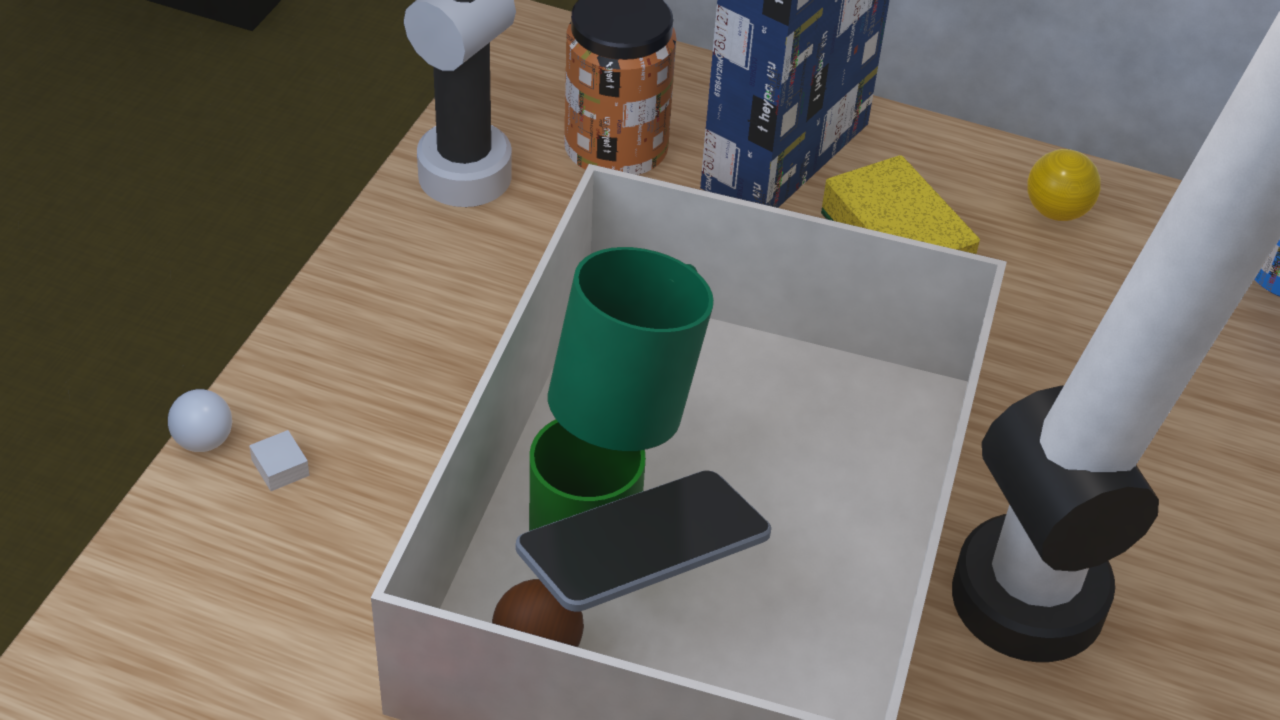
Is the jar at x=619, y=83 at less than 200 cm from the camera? yes
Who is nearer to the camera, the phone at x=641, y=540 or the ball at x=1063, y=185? phone
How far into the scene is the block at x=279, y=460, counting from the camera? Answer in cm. 124
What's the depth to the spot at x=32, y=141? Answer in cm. 265
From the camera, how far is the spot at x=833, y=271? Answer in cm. 131
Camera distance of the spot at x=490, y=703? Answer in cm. 108
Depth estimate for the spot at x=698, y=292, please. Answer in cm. 116
